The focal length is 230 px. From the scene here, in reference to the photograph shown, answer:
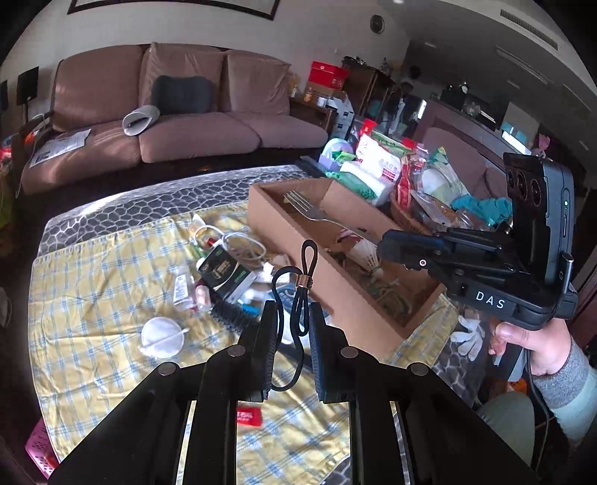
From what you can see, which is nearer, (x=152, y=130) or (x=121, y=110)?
(x=152, y=130)

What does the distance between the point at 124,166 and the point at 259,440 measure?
3.395 ft

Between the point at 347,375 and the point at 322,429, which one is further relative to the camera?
the point at 322,429

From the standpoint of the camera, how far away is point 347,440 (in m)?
0.200

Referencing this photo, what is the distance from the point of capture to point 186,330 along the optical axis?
0.262 meters

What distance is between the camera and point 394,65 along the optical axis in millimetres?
2231

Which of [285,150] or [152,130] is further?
[285,150]

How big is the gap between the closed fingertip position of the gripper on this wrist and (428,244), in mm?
117

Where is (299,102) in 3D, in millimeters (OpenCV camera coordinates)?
(48, -1187, 1608)

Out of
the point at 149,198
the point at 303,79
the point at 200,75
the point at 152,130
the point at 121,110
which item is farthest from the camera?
the point at 303,79

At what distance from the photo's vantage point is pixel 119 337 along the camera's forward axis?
223 mm

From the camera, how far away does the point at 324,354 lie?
80 mm

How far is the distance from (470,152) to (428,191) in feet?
2.400

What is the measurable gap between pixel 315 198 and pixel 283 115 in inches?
55.31

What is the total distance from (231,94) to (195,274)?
1.506 m

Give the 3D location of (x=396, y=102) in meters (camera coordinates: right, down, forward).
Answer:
(1.445, -2.026, 2.494)

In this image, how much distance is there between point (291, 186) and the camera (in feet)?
1.565

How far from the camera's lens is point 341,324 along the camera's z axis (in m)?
0.325

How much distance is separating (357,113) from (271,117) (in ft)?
4.190

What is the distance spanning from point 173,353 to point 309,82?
255.0 centimetres

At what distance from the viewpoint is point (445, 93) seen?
1409 millimetres

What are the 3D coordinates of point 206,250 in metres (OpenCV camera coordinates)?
(-0.142, 0.005, 0.359)

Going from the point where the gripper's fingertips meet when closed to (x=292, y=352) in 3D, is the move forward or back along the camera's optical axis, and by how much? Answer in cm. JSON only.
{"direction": "forward", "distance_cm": 15.6}

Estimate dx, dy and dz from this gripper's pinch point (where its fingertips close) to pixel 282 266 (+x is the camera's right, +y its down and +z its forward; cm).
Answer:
(-1.6, -0.7, 21.8)

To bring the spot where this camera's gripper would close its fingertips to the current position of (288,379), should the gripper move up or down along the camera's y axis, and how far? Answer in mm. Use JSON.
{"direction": "down", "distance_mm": 134}

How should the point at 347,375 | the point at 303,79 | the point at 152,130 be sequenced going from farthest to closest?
the point at 303,79 → the point at 152,130 → the point at 347,375

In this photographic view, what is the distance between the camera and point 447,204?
122.5cm
